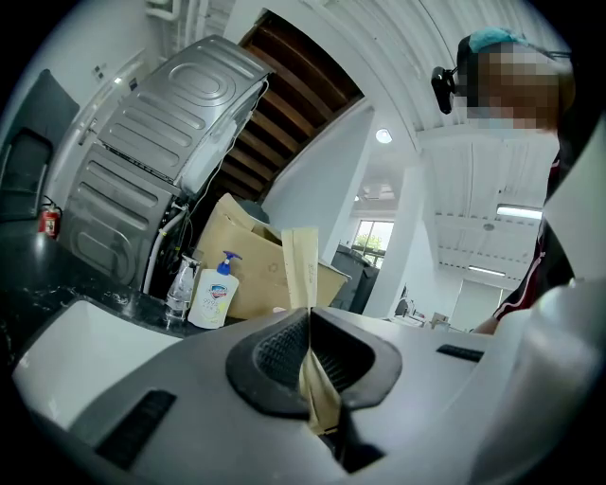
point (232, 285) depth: 31.7 cm.
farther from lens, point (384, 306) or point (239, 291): Point (384, 306).
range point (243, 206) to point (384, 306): 157.9 cm.
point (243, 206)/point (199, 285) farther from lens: Point (243, 206).
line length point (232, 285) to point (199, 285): 7.8 cm.
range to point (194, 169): 49.3 cm.
